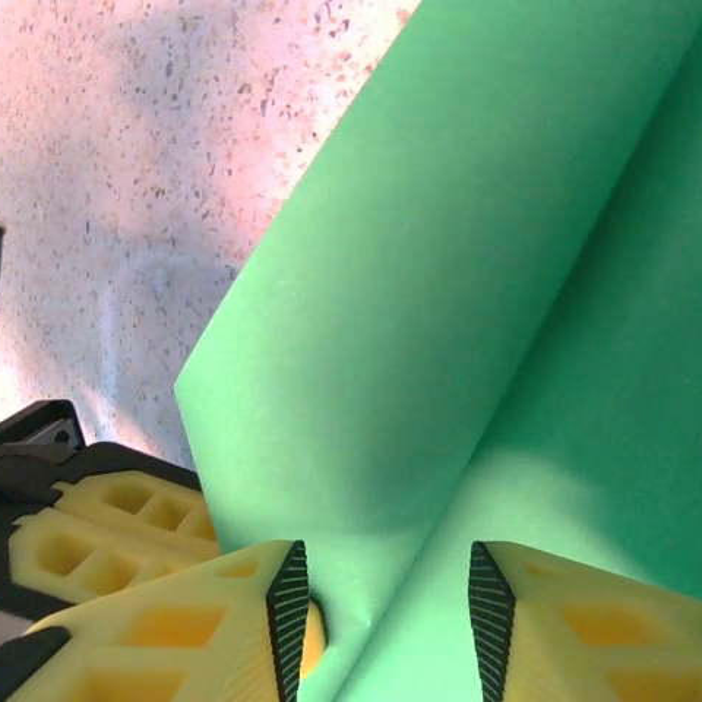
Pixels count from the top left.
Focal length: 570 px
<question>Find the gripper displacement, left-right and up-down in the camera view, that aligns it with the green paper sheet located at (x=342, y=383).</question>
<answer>Left 0.3 inches and up 1.0 inches</answer>
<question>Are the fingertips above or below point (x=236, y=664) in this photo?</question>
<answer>Above</answer>
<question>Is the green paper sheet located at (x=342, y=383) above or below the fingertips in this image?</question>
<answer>Above</answer>
